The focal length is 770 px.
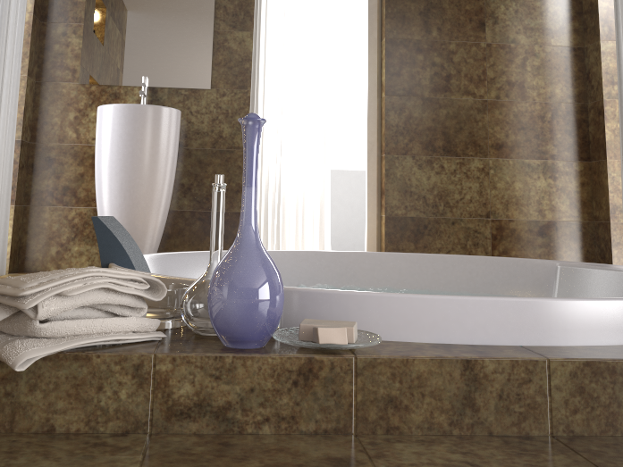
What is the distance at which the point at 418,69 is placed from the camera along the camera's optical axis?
4.64 metres

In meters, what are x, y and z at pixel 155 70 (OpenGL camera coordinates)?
(-0.92, 0.95, -4.45)

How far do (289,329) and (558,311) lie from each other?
20.2 inches

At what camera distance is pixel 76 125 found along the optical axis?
14.5 ft

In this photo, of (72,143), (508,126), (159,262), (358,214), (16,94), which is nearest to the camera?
(159,262)

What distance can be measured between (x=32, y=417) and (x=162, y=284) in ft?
0.98

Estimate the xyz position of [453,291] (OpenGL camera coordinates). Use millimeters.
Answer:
(548, -213, -3136)

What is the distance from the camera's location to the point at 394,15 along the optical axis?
4.61 metres

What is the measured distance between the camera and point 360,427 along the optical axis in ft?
4.53

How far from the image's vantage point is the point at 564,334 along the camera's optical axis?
5.10 ft

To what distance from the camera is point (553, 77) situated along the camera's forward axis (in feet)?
15.6

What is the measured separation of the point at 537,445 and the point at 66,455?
732mm

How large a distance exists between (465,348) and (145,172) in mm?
2861

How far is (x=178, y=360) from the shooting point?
1.34 metres

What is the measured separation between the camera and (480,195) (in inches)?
185

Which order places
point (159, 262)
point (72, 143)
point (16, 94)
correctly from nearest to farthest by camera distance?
1. point (159, 262)
2. point (16, 94)
3. point (72, 143)

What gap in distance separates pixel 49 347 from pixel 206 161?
3288 millimetres

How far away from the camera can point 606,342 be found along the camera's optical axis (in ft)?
5.18

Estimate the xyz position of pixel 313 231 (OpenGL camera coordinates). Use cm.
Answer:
(1, 2, -455)

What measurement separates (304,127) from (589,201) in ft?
5.84

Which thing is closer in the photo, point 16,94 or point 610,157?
point 16,94

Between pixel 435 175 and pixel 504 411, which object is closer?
pixel 504 411

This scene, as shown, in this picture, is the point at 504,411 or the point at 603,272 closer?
the point at 504,411
